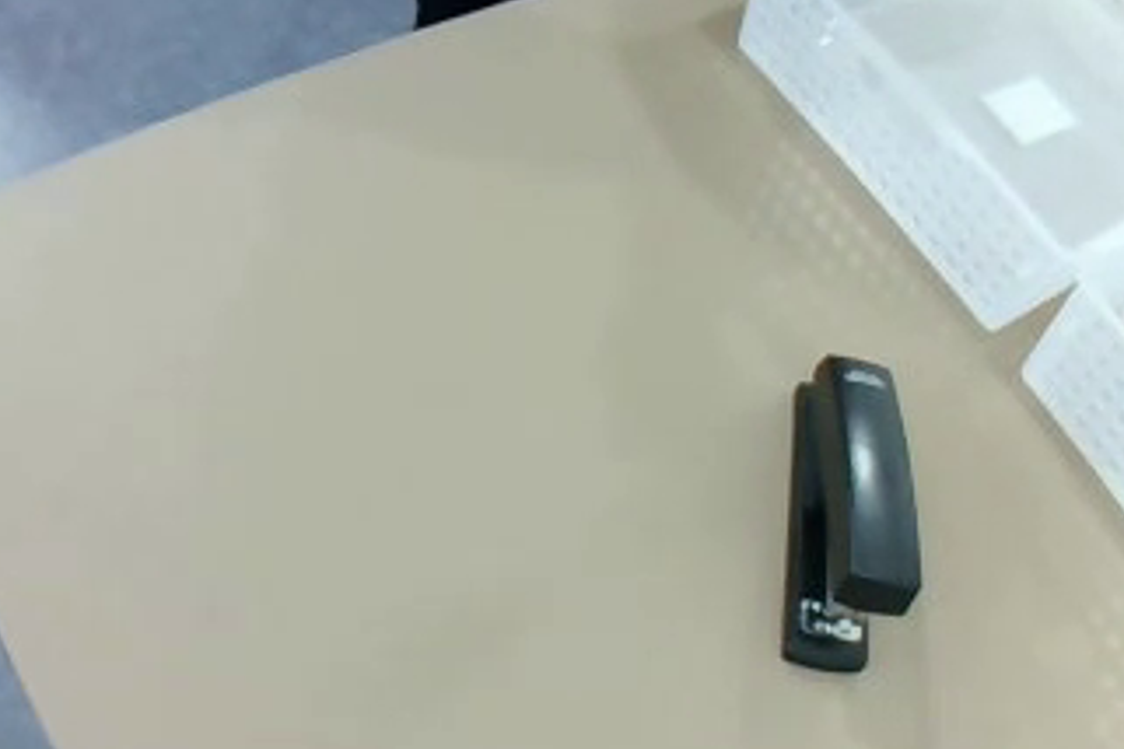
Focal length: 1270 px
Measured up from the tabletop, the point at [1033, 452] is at zero centimetres.
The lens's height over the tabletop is forty-two centimetres.
